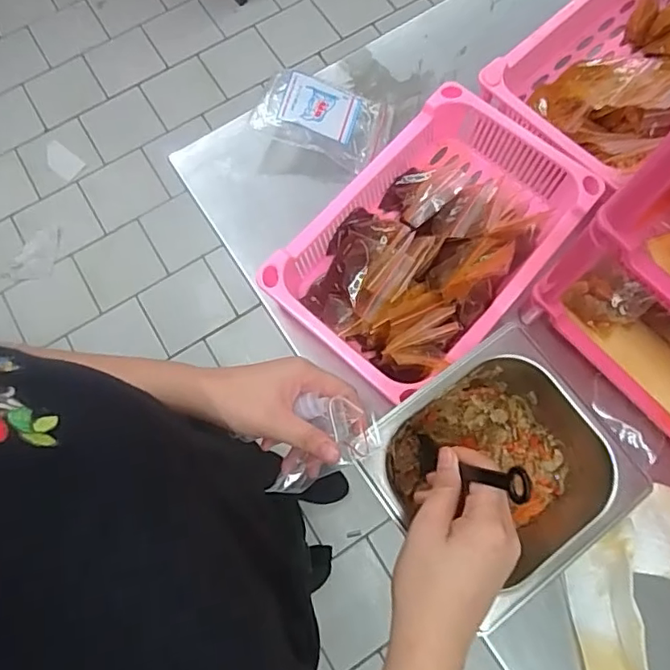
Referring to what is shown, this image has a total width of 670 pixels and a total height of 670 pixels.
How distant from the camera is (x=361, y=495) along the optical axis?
4.376 feet

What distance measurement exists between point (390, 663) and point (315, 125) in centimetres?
49.5

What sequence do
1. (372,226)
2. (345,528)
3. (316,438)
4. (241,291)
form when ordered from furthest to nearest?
(241,291)
(345,528)
(372,226)
(316,438)

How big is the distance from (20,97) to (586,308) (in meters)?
1.804

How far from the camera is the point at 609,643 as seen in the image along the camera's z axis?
0.485m

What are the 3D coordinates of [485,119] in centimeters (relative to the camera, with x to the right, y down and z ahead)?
(16.2, -23.2, 58.3)

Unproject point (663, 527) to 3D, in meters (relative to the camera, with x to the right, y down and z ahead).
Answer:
(0.286, 0.165, 0.501)

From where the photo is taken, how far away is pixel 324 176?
0.623 meters

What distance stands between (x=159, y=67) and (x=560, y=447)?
1.685 metres

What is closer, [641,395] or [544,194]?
[641,395]

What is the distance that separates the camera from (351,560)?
52.14 inches

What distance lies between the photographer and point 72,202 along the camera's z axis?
5.173ft

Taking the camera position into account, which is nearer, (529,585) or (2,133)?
(529,585)

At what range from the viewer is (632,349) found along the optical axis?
54.2 cm

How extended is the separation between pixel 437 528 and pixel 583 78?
1.689ft

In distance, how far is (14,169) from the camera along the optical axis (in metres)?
1.598

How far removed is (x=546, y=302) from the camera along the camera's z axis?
0.503 metres

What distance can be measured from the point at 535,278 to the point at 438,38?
0.341m

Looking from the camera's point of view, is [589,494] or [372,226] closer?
[589,494]

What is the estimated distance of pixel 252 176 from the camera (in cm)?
63.2

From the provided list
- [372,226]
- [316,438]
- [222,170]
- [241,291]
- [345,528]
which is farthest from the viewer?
[241,291]

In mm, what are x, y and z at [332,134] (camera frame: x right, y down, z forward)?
(-2, -223, 601)

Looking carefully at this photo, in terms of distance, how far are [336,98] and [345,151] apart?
63 mm
